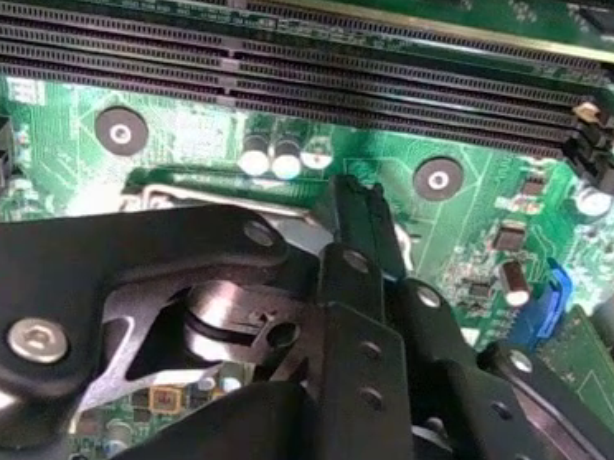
Query: Can you tell how far the spot at [543, 455] is from the camera? Use a full sentence.
Result: As far as I can tell, the spot at [543, 455] is 0.086 meters from the camera.
Query: What distance separates the spot at [467, 249] from the camera? Use a full sentence.
Result: From where the picture was taken, the spot at [467, 249] is about 0.170 meters away.
Query: Distance of the spot at [543, 455] relative to the spot at [392, 117]? Use a full sentence.
Result: As the crow flies, the spot at [392, 117] to the spot at [543, 455] is 0.080 meters.
